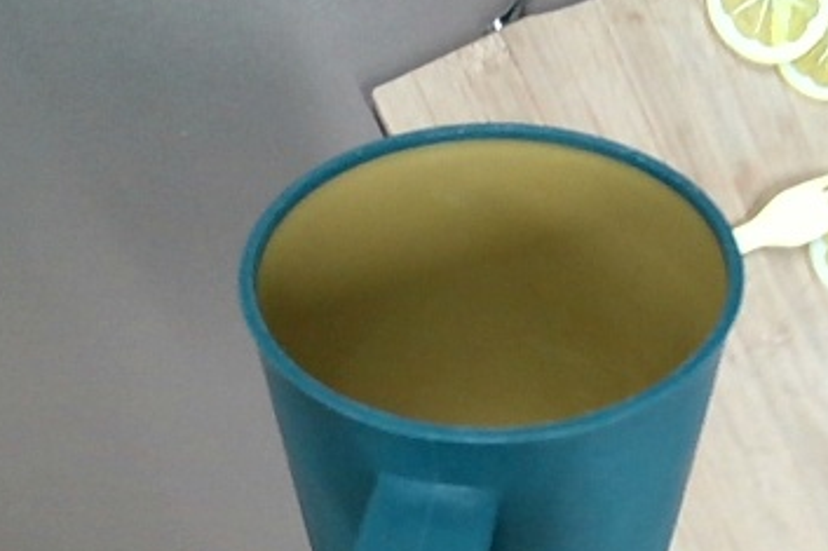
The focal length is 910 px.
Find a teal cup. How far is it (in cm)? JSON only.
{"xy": [489, 310], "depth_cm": 18.6}
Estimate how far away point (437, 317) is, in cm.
18.5
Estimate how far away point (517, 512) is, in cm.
12.7
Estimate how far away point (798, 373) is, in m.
0.440
